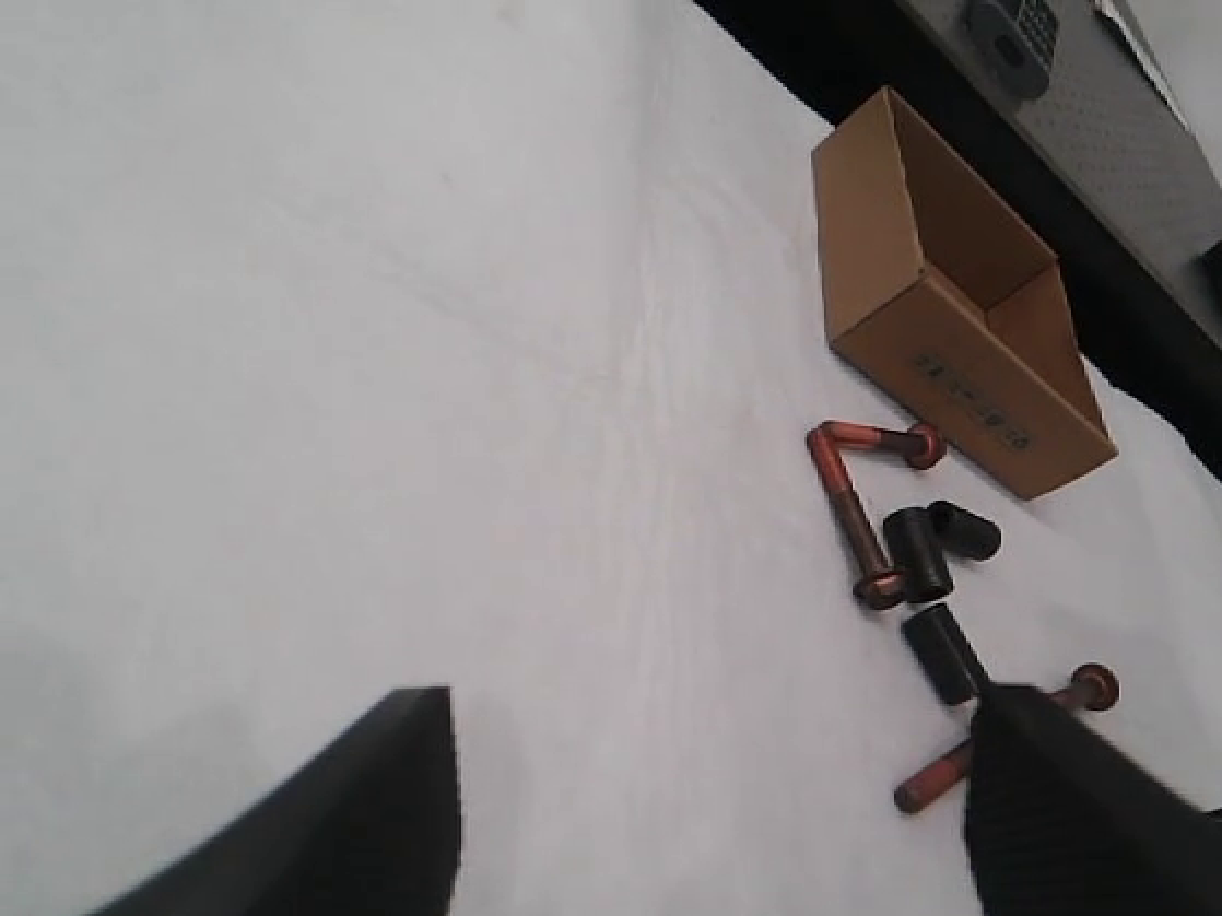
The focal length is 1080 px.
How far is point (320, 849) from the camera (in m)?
0.083
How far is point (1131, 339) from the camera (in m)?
0.796
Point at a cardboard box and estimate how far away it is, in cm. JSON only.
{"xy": [897, 263], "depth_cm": 45.5}
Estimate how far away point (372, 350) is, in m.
0.282
